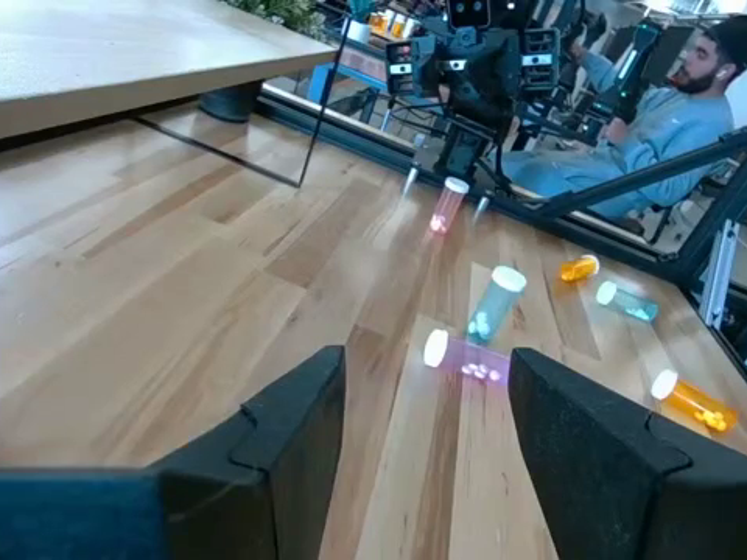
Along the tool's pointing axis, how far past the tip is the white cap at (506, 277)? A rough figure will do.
272 millimeters.
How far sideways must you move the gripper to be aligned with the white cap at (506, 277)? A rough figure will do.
Right: 78 millimeters.
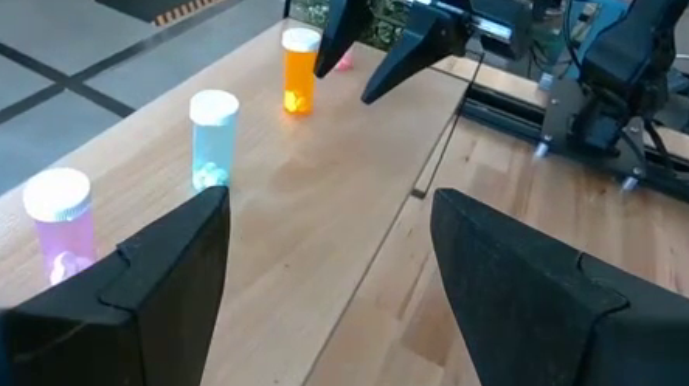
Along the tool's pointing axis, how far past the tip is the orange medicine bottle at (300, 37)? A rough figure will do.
264 millimeters.
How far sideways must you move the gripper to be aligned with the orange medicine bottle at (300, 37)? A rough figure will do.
Left: 7 millimeters.
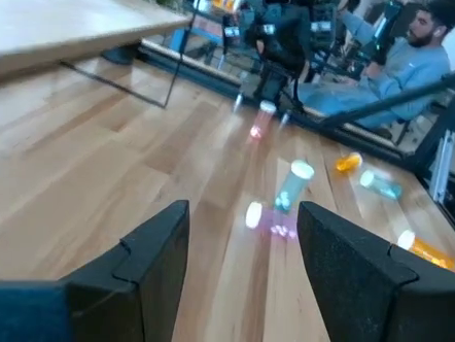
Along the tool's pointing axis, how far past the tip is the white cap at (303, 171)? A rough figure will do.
265 millimeters.
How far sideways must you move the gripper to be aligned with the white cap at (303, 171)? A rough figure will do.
Right: 87 millimeters.
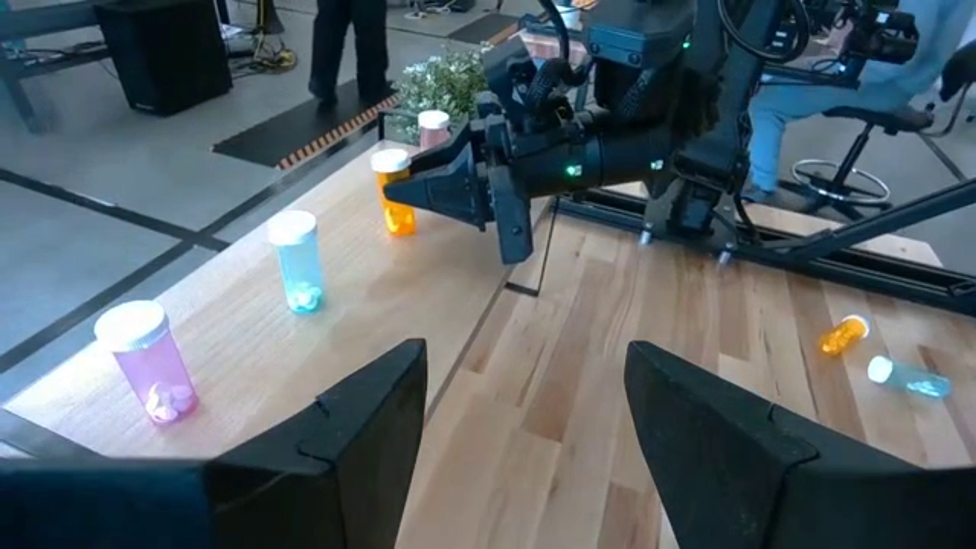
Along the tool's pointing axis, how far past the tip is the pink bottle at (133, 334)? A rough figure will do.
92 millimeters.
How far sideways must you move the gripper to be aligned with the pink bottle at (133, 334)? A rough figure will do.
Left: 164 millimeters.
